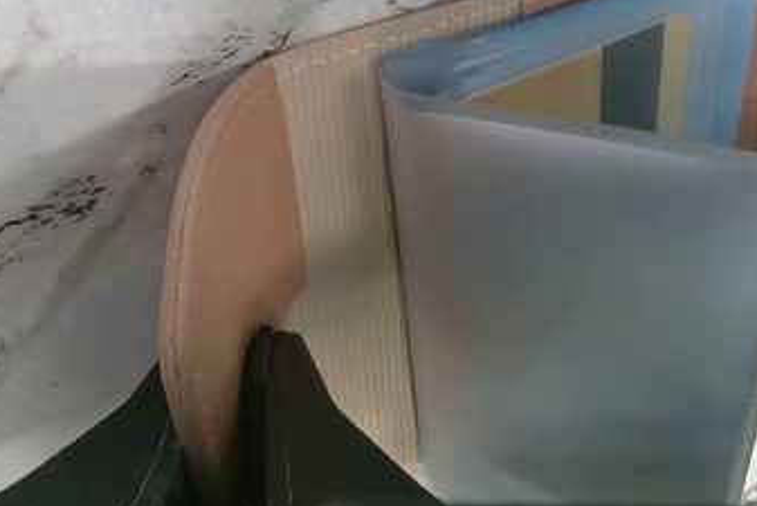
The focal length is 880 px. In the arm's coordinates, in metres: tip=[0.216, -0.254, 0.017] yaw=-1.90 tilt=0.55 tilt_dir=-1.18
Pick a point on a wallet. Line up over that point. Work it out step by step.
Wallet: pixel (281, 228)
Where the gripper would land: (228, 333)
Offset right in the image ≈ 0.007 m
Offset up in the image ≈ 0.022 m
Image right, in the arm's axes = (cos(yaw), sin(yaw)) = (cos(-1.90), sin(-1.90)) = (-0.323, -0.946)
Image up, in the arm's axes = (-sin(yaw), cos(yaw)) = (0.946, -0.323)
Move = offset right · image right + offset up · image up = 0.007 · (-0.323, -0.946) + 0.022 · (0.946, -0.323) = (0.019, -0.014) m
Target = tip + move = (0.216, -0.254) + (0.019, -0.014) = (0.235, -0.268) m
Distance to move = √(0.019² + (-0.014)²) = 0.024 m
Lined up to begin with (within 0.02 m)? 0.024 ≥ 0.02, so no
